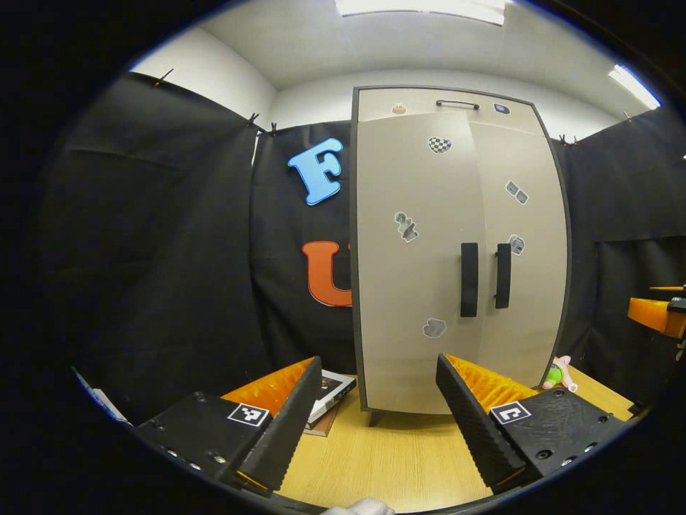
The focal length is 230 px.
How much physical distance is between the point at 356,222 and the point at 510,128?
1.612 ft

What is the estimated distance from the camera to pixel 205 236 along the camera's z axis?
75.1 centimetres

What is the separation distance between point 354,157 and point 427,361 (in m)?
0.523

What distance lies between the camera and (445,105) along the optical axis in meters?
0.409

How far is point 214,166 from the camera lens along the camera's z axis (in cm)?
75.4

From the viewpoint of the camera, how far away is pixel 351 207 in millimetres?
448

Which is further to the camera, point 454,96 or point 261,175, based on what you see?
point 261,175

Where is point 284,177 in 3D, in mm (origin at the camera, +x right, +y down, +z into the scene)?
(-298, -429, 1018)

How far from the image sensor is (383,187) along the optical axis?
0.428 meters

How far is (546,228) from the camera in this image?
1.169 feet

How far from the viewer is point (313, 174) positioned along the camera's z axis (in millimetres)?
1000

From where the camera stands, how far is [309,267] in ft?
3.241

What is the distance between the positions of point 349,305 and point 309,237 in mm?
376

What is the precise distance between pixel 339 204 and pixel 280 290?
0.499 metres

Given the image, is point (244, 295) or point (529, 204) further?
point (244, 295)

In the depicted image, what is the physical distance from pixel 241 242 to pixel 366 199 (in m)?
0.697

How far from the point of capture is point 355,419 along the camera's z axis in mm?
564

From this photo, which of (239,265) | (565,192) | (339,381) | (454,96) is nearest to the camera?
(565,192)

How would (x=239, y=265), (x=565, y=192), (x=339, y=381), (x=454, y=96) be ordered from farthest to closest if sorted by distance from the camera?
(x=239, y=265) → (x=339, y=381) → (x=454, y=96) → (x=565, y=192)

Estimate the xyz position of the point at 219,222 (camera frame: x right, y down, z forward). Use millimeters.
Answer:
(-504, -154, 818)

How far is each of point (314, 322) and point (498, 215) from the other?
2.819 ft

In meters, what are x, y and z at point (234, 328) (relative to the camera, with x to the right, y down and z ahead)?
(-0.464, 0.327, 0.836)

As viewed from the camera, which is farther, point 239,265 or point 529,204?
point 239,265
